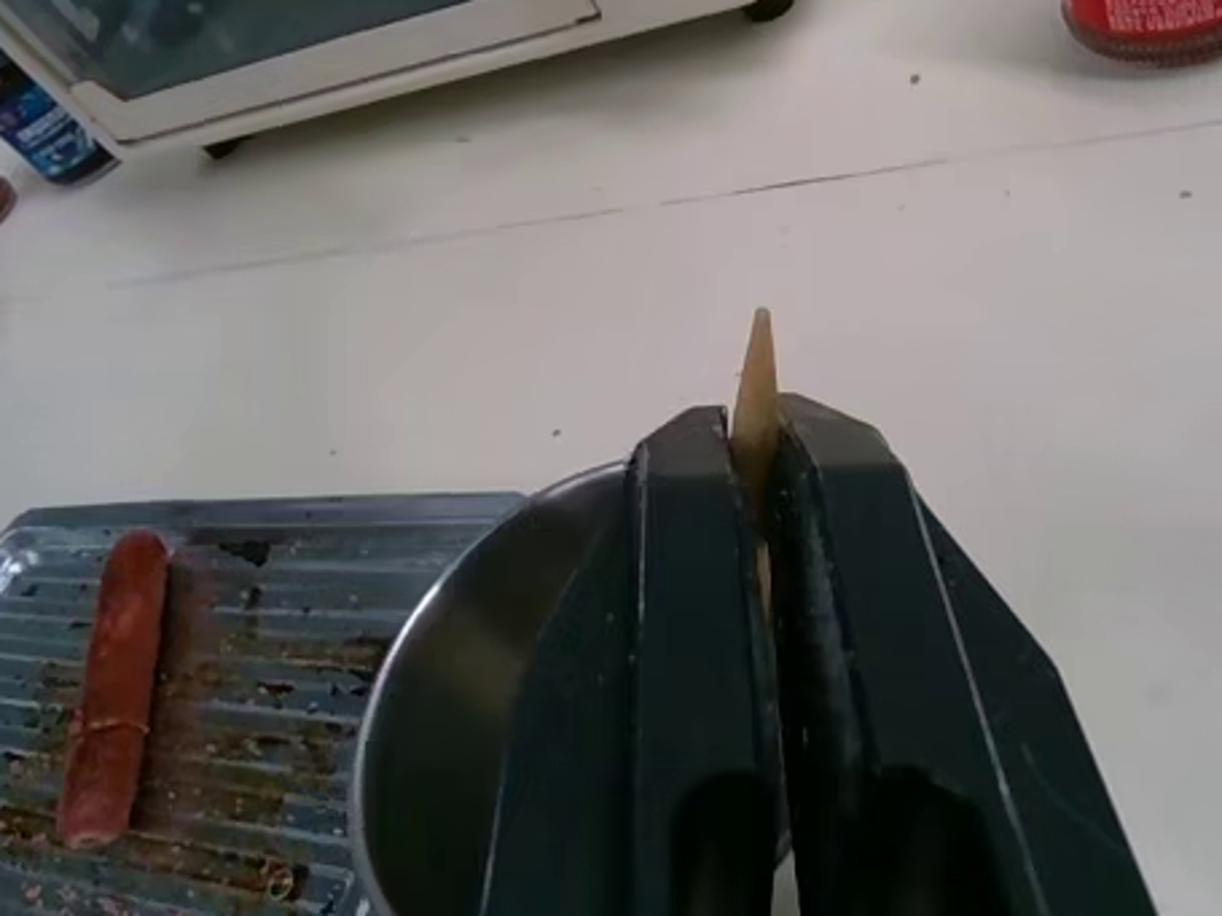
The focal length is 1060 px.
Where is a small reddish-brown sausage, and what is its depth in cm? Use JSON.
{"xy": [108, 731], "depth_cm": 26.1}
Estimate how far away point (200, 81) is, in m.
0.449
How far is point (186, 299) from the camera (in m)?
0.449
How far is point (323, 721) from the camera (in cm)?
24.8
